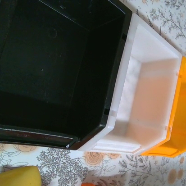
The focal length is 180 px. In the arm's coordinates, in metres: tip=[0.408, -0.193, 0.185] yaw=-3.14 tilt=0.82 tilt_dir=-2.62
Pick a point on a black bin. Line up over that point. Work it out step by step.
Black bin: at (54, 67)
Spot straight below the gripper: (42, 135)
Error right in the image ≈ 0.031 m
Error up in the image ≈ 0.078 m
Image right, in the arm's axes = (cos(yaw), sin(yaw)) = (cos(-3.14), sin(-3.14)) = (-1.000, -0.002)
Image up, in the arm's axes = (-sin(yaw), cos(yaw)) = (0.002, -1.000)
Move = error right × image right + error up × image up = 0.031 × (-1.000, -0.002) + 0.078 × (0.002, -1.000) = (-0.031, -0.078) m
New position = tip + move = (0.408, -0.193) + (-0.031, -0.078) = (0.377, -0.271) m
Length of the move = √((-0.031)² + (-0.078)²) = 0.084 m
Already lined up (within 0.02 m)? 0.084 ≥ 0.02, so no
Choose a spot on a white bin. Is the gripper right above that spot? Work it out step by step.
White bin: at (148, 99)
Spot straight below the gripper: (42, 135)
Error right in the image ≈ 0.184 m
Error up in the image ≈ 0.033 m
Image right, in the arm's axes = (cos(yaw), sin(yaw)) = (cos(-3.14), sin(-3.14)) = (-1.000, -0.002)
Image up, in the arm's axes = (-sin(yaw), cos(yaw)) = (0.002, -1.000)
Move = error right × image right + error up × image up = 0.184 × (-1.000, -0.002) + 0.033 × (0.002, -1.000) = (-0.184, -0.033) m
New position = tip + move = (0.408, -0.193) + (-0.184, -0.033) = (0.224, -0.226) m
Length of the move = √((-0.184)² + (-0.033)²) = 0.187 m
Lined up (within 0.02 m)? 0.187 ≥ 0.02, so no
